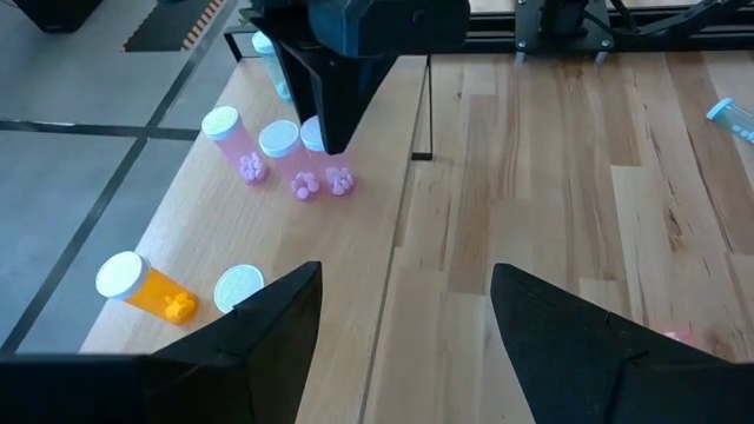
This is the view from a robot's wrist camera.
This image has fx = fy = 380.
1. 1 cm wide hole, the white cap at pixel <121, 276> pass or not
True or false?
False
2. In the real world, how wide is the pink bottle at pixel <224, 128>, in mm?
23 mm
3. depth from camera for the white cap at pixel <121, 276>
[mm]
208 mm
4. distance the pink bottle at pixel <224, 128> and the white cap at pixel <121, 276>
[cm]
11.2 cm
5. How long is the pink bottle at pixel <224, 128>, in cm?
6.3 cm
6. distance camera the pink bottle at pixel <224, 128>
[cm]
26.1 cm
